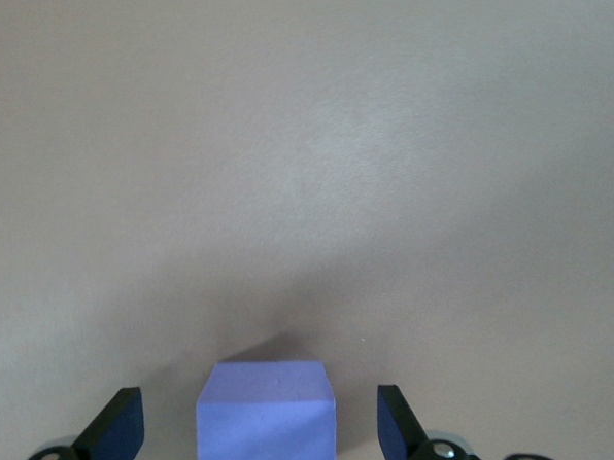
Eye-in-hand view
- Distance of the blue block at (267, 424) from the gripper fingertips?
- about 1.7 centimetres
